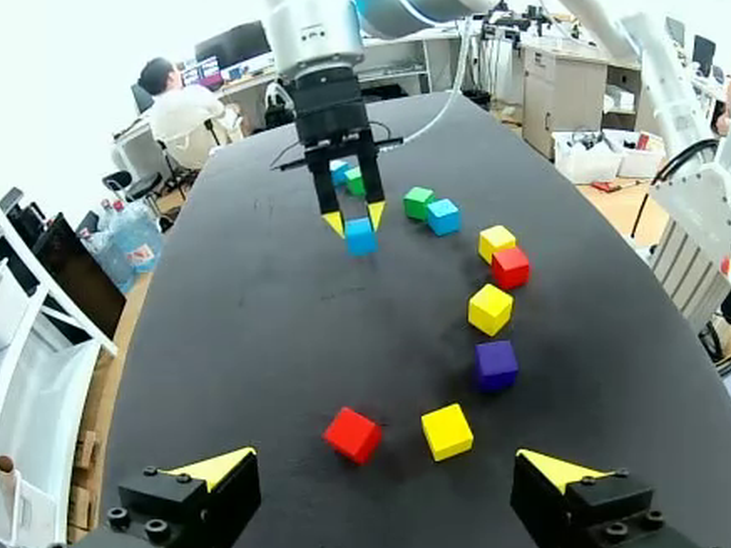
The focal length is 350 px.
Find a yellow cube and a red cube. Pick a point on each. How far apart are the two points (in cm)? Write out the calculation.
Yellow cube: pixel (447, 431), depth ≈ 24.6 cm
Red cube: pixel (352, 435), depth ≈ 25.5 cm
Gap across the image ≈ 7.0 cm
Depth gap = 25.5 - 24.6 = 0.9 cm
Total distance = √(gap across the image² + depth gap²) = √(7.0² + 0.9²) = 7.1 cm
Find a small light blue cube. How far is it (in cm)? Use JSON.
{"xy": [444, 214], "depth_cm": 39.9}
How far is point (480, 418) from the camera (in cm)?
27.6
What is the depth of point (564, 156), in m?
1.68
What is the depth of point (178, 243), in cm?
52.9
